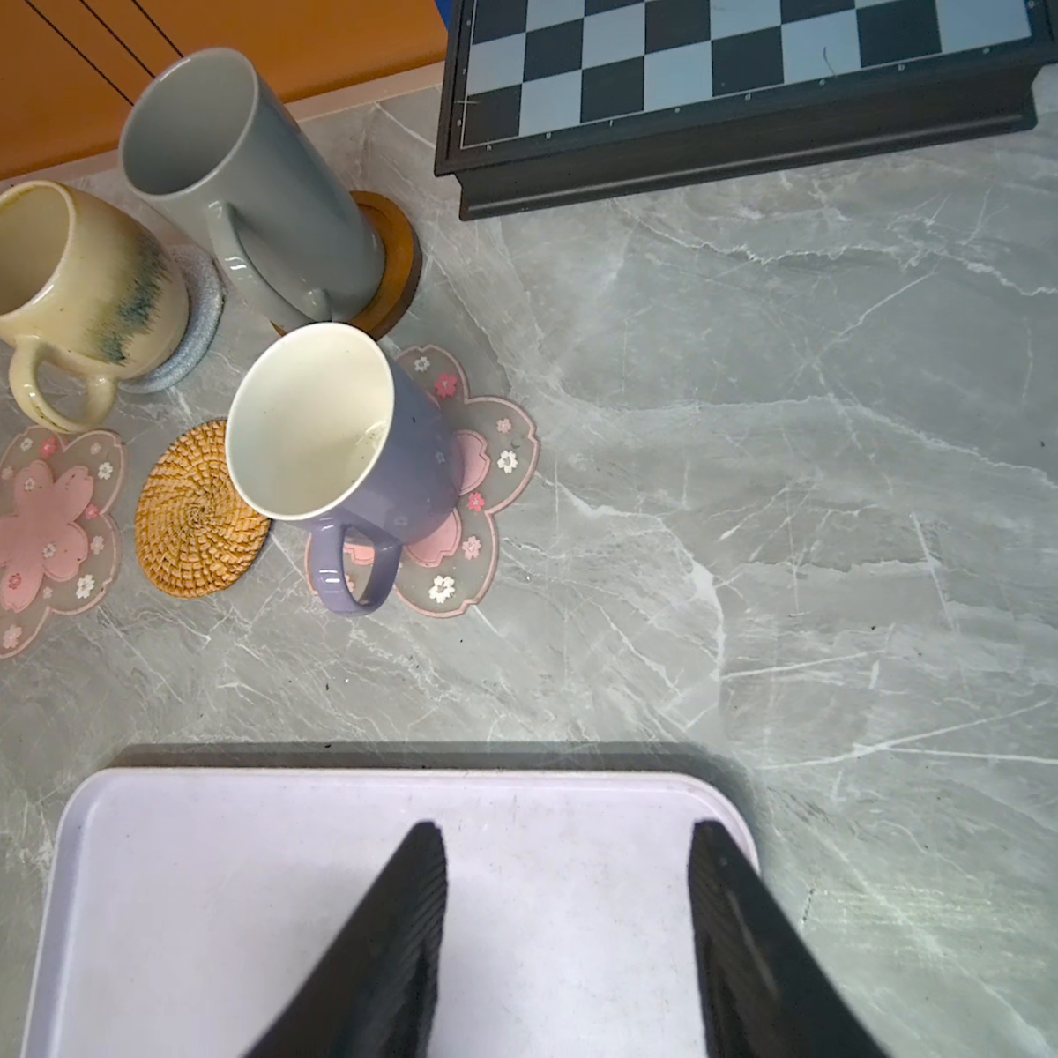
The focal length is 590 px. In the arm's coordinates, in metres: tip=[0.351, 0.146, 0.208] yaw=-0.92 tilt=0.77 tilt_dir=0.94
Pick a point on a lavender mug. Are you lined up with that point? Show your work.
Lavender mug: pixel (341, 453)
Spot straight below the gripper: (681, 751)
Offset right in the image: about -0.180 m
Offset up in the image: about 0.143 m
Image right, in the arm's axes = (cos(yaw), sin(yaw)) = (cos(-0.92), sin(-0.92)) = (0.606, -0.796)
Image up, in the arm's axes = (-sin(yaw), cos(yaw)) = (0.796, 0.606)
Move = offset right * image right + offset up * image up = -0.180 * (0.606, -0.796) + 0.143 * (0.796, 0.606) = (0.005, 0.230) m
Goal = tip + move = (0.351, 0.146) + (0.005, 0.230) = (0.356, 0.376) m
Distance to move = sqrt(0.005^2 + 0.230^2) = 0.230 m
Lined up (within 0.02 m)? 0.230 >= 0.02, so no
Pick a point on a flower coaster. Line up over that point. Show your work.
Flower coaster: pixel (447, 567)
Spot straight below the gripper: (681, 751)
Offset right in the image: about -0.123 m
Offset up in the image: about 0.085 m
Image right, in the arm's axes = (cos(yaw), sin(yaw)) = (cos(-0.92), sin(-0.92)) = (0.606, -0.796)
Image up, in the arm's axes = (-sin(yaw), cos(yaw)) = (0.796, 0.606)
Move = offset right * image right + offset up * image up = -0.123 * (0.606, -0.796) + 0.085 * (0.796, 0.606) = (-0.007, 0.149) m
Goal = tip + move = (0.351, 0.146) + (-0.007, 0.149) = (0.344, 0.295) m
Distance to move = sqrt((-0.007)^2 + 0.149^2) = 0.149 m
Lined up to begin with (within 0.02 m)? 0.149 >= 0.02, so no
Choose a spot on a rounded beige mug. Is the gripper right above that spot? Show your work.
Rounded beige mug: pixel (70, 280)
Spot straight below the gripper: (681, 751)
Offset right in the image: about -0.315 m
Offset up in the image: about 0.225 m
Image right, in the arm's axes = (cos(yaw), sin(yaw)) = (cos(-0.92), sin(-0.92)) = (0.606, -0.796)
Image up, in the arm's axes = (-sin(yaw), cos(yaw)) = (0.796, 0.606)
Move = offset right * image right + offset up * image up = -0.315 * (0.606, -0.796) + 0.225 * (0.796, 0.606) = (-0.012, 0.387) m
Goal = tip + move = (0.351, 0.146) + (-0.012, 0.387) = (0.339, 0.533) m
Distance to move = sqrt((-0.012)^2 + 0.387^2) = 0.387 m
Lined up (within 0.02 m)? 0.387 >= 0.02, so no
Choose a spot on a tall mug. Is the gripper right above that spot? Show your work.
Tall mug: pixel (300, 233)
Spot straight below the gripper: (681, 751)
Offset right in the image: about -0.180 m
Offset up in the image: about 0.239 m
Image right, in the arm's axes = (cos(yaw), sin(yaw)) = (cos(-0.92), sin(-0.92)) = (0.606, -0.796)
Image up, in the arm's axes = (-sin(yaw), cos(yaw)) = (0.796, 0.606)
Move = offset right * image right + offset up * image up = -0.180 * (0.606, -0.796) + 0.239 * (0.796, 0.606) = (0.081, 0.288) m
Goal = tip + move = (0.351, 0.146) + (0.081, 0.288) = (0.432, 0.434) m
Distance to move = sqrt(0.081^2 + 0.288^2) = 0.299 m
Lined up (within 0.02 m)? 0.299 >= 0.02, so no
